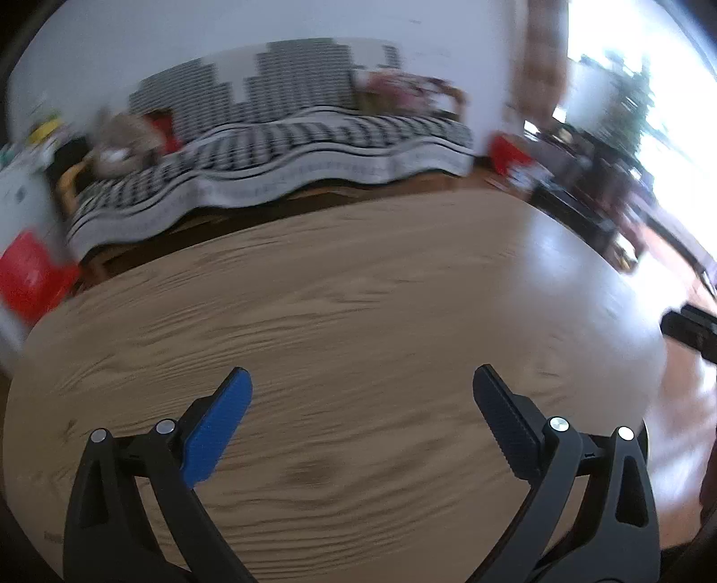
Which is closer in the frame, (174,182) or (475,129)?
(174,182)

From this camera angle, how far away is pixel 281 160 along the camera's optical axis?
30.60 inches

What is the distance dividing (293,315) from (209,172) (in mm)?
696

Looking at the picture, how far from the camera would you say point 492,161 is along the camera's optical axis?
6.331 ft

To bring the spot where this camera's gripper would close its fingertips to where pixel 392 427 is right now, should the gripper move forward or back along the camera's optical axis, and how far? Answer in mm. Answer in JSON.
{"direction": "forward", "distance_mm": 76}

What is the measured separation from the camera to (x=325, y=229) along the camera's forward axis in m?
0.415

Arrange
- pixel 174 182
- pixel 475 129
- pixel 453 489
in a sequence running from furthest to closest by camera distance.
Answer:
pixel 475 129 > pixel 174 182 > pixel 453 489

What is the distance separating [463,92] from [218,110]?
3.646 ft

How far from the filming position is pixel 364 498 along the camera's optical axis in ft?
0.534

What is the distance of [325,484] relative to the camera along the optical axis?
0.562ft

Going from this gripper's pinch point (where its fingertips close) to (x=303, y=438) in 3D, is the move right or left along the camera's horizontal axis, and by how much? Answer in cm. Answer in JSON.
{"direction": "left", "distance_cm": 4.6}

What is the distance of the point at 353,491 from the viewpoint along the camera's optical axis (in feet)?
0.549

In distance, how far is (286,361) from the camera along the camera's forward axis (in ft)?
0.829

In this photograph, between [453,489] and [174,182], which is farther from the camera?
[174,182]

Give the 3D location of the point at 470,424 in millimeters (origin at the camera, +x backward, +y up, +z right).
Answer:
(-203, -115, 95)

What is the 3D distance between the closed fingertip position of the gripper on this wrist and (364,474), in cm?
11.6

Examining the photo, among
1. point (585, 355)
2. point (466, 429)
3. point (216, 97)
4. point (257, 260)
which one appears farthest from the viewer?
point (216, 97)

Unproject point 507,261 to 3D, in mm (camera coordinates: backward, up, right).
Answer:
(-362, 43, 217)

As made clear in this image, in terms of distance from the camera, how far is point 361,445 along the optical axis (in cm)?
19.5

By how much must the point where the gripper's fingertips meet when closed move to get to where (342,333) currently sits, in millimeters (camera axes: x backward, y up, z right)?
(-146, -9, -18)

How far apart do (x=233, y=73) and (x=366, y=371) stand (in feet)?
4.673

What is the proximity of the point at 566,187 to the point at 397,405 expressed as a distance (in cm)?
157.0

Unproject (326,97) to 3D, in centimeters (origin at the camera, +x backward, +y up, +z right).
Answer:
(-111.1, 95.1, -16.7)

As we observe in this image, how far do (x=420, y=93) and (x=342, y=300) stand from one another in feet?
3.600

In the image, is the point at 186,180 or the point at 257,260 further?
the point at 186,180

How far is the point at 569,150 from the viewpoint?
164.8 centimetres

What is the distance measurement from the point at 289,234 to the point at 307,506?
0.360 m
